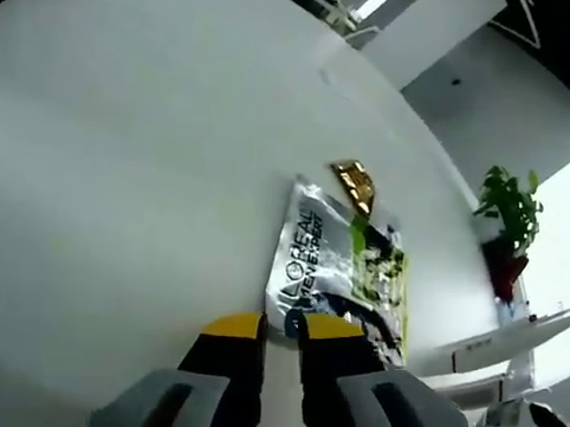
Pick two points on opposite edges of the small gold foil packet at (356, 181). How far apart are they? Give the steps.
Physical size ≈ 5.7 cm
Edges: (344, 161), (372, 208)
Size in the image = √((372 − 344)² + (208 − 161)²) = 55 px
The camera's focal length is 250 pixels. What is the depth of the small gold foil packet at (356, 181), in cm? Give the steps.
Depth = focal length × physical size ÷ size in the image = 250 × 5.7 ÷ 55 = 25.9 cm
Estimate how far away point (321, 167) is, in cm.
22.7
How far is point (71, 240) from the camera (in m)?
0.08
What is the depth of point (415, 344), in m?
0.19
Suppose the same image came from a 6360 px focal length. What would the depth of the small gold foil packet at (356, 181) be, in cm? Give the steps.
Depth = focal length × physical size ÷ size in the image = 6360 × 5.7 ÷ 55 = 659.1 cm
